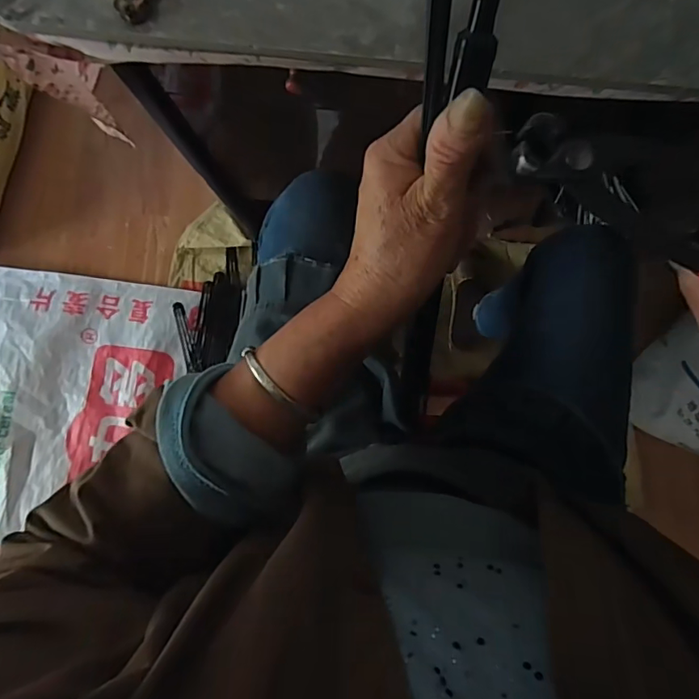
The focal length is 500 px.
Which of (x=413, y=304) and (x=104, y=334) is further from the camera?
(x=104, y=334)

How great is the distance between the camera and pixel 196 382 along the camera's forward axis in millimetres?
269

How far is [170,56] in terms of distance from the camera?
0.347 meters

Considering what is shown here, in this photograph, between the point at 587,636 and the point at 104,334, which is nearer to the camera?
the point at 587,636

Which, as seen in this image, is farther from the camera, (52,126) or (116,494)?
(52,126)

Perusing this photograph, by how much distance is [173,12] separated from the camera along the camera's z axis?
12.96 inches

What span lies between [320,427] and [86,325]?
0.850m

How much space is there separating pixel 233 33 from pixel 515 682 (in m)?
0.392

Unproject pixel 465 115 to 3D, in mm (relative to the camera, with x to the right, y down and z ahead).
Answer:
(49, -98, 197)

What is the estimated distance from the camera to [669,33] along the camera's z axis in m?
0.320

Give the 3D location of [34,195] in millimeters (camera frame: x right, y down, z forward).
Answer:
(-678, -346, 1147)

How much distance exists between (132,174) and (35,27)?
0.858m

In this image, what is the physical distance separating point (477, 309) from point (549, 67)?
0.636 meters

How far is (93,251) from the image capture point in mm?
1143

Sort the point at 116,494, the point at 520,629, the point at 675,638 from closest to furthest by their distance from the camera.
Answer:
1. the point at 675,638
2. the point at 520,629
3. the point at 116,494

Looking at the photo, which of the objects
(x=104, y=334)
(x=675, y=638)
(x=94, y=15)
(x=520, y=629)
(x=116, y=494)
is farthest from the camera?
(x=104, y=334)

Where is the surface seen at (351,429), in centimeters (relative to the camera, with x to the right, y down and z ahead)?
(0.5, 6.9, 46.6)

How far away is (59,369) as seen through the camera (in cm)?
111.8

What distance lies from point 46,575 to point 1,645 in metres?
0.027

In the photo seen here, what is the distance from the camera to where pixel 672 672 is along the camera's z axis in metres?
0.178

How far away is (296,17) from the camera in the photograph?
0.329m

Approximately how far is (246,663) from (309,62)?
0.342 m

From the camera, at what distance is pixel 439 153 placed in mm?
215
